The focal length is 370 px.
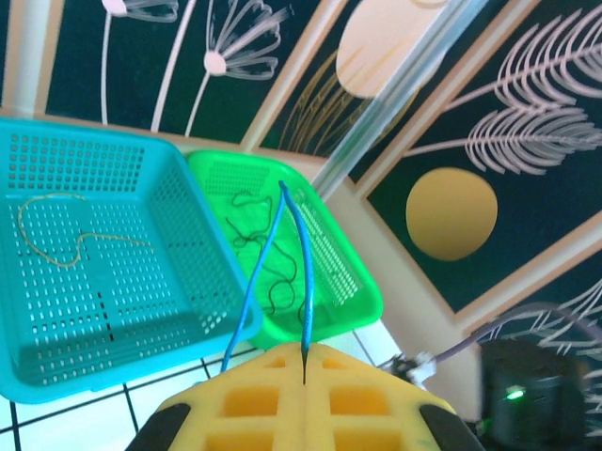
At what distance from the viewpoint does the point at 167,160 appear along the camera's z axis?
0.582 meters

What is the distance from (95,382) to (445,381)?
633 mm

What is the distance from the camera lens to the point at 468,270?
27.08 inches

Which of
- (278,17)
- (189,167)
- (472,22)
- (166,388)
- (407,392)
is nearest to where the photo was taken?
(407,392)

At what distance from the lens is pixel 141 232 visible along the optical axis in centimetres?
57.2

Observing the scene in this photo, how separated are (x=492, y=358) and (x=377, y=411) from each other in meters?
0.248

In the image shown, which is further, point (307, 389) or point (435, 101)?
point (435, 101)

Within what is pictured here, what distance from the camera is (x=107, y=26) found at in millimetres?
432

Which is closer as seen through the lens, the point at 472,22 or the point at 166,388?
the point at 166,388

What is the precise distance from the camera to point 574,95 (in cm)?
56.7

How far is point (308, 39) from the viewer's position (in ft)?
1.912

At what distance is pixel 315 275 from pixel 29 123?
50.2 centimetres

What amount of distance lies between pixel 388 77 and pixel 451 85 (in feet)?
0.398

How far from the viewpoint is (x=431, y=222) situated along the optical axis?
738 millimetres

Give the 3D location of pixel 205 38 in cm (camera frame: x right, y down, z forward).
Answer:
(-12.7, -25.6, 50.1)

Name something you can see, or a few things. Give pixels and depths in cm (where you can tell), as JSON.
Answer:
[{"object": "teal basket", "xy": [202, 272], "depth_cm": 51.6}, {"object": "blue cable", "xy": [308, 261]}]

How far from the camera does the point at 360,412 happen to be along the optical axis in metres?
0.073

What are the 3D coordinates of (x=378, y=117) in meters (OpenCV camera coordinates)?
(0.170, -0.235, 0.795)
